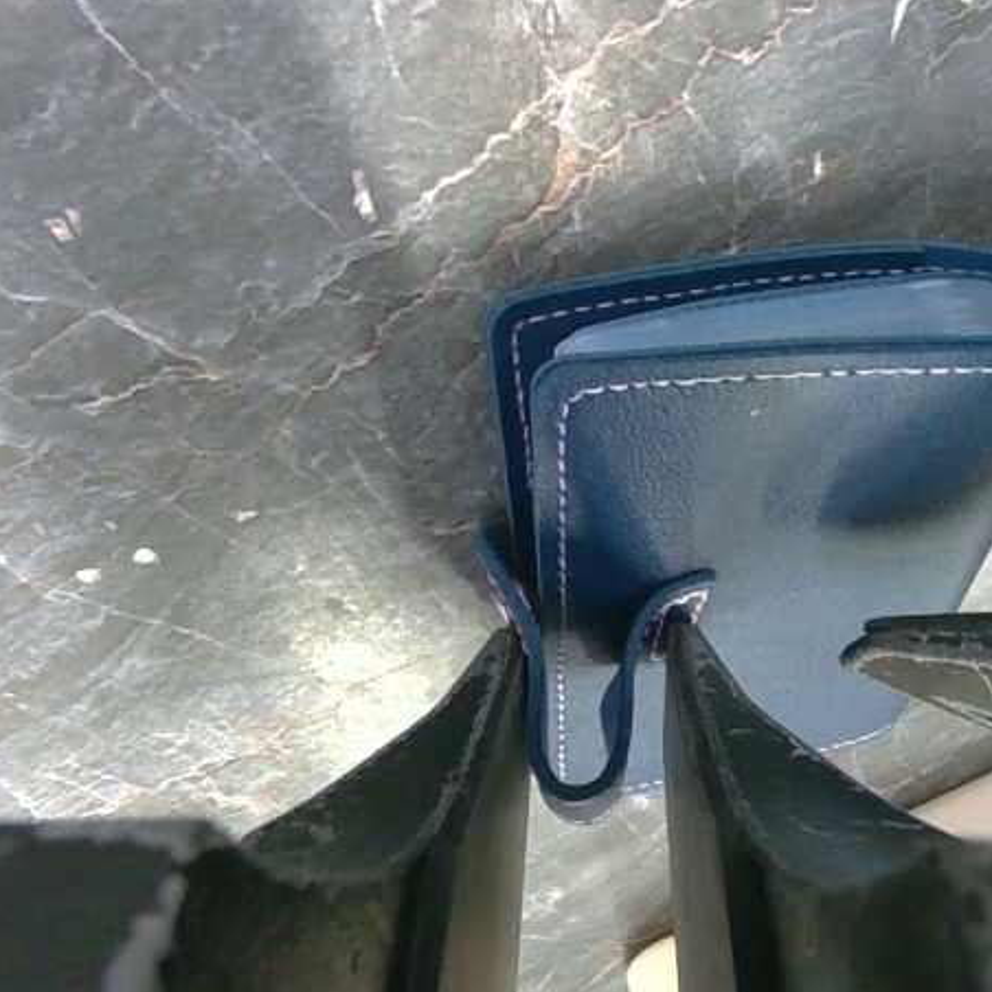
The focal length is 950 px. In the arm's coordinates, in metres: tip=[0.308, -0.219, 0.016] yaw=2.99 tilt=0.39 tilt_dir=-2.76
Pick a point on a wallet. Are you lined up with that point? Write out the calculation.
Wallet: pixel (782, 409)
Spot straight below the gripper: (595, 639)
Error right in the picture: about 0.019 m
Error up in the picture: about 0.047 m
Picture right, in the arm's axes = (cos(yaw), sin(yaw)) = (cos(2.99), sin(2.99)) = (-0.989, 0.151)
Picture up, in the arm's axes = (-sin(yaw), cos(yaw)) = (-0.151, -0.989)
Move = error right * picture right + error up * picture up = 0.019 * (-0.989, 0.151) + 0.047 * (-0.151, -0.989) = (-0.026, -0.044) m
Goal = tip + move = (0.308, -0.219) + (-0.026, -0.044) = (0.282, -0.263) m
Length of the move = sqrt((-0.026)^2 + (-0.044)^2) = 0.051 m
Lined up (within 0.02 m)? 0.051 >= 0.02, so no
